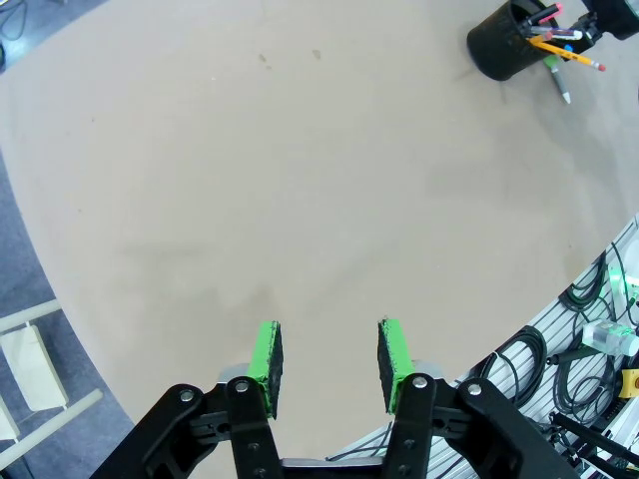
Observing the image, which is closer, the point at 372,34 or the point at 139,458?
the point at 139,458

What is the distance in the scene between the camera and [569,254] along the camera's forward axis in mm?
426

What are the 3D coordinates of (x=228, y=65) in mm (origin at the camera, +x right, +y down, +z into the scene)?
(-94, -185, 336)

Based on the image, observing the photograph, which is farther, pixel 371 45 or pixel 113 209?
pixel 371 45

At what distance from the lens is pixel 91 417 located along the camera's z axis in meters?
1.046

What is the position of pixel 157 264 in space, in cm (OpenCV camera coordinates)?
(-16.1, 2.1, 33.6)

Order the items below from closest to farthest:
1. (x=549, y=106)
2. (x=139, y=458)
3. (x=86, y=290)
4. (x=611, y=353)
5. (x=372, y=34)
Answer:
(x=139, y=458)
(x=86, y=290)
(x=372, y=34)
(x=549, y=106)
(x=611, y=353)

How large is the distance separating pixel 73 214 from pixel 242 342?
0.225 meters

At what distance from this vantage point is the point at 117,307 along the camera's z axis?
330 millimetres

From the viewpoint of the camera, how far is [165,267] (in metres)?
0.338

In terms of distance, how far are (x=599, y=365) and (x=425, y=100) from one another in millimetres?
764

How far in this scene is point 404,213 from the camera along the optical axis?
1.236 ft

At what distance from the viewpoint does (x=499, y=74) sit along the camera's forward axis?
1.230 ft

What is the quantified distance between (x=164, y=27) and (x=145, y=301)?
296 millimetres

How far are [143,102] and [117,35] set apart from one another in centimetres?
9.8

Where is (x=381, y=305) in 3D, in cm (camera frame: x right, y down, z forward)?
(6.7, 6.6, 37.8)

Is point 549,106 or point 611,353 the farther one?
point 611,353

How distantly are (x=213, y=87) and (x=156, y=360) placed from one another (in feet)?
0.949

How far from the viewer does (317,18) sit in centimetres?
34.9

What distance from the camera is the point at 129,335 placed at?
33.4cm

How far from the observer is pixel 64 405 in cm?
93.1

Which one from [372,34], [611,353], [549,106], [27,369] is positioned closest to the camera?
[372,34]

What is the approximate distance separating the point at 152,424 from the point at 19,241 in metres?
1.347
